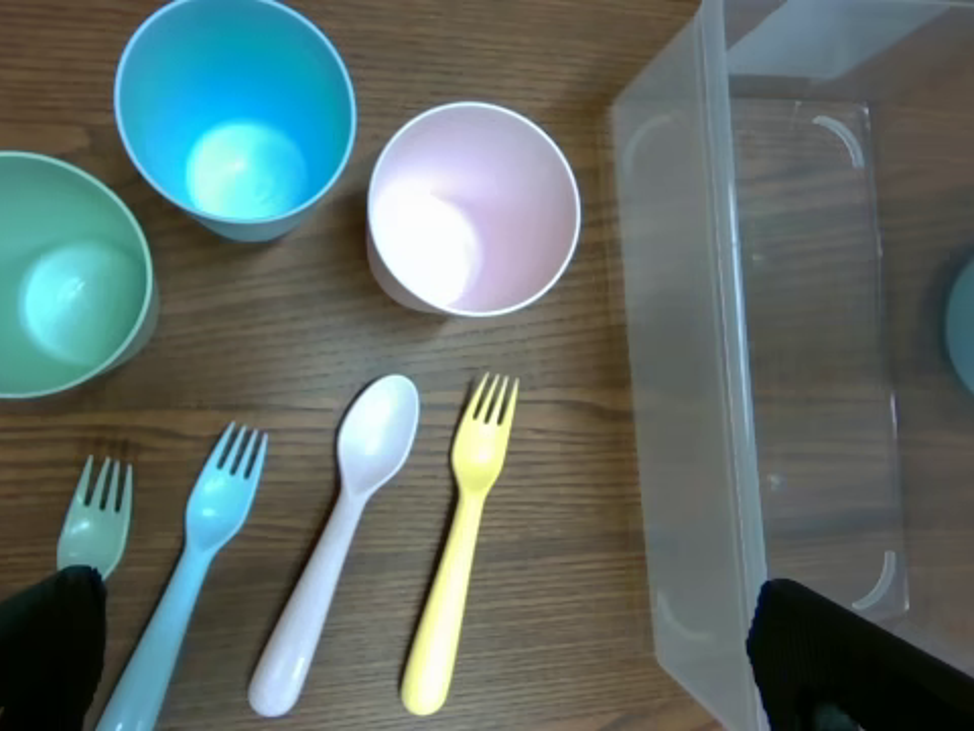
Query: To get the tool pointing straight at the pale pink bowl at (473,195), which way do I go and by how much in cm? Roughly is fine. Positive means right and down.
Result: (2, -1)
Query: In the end effector's frame, what's the up/down move from the current aim to the blue cup at (234,90) in cm? Roughly is fine. Count down as positive.
Result: -6
Query: I need to line up with the yellow fork at (492,409). How far sideways in cm? Roughly is fine. Use signs: + is right.
Result: 3
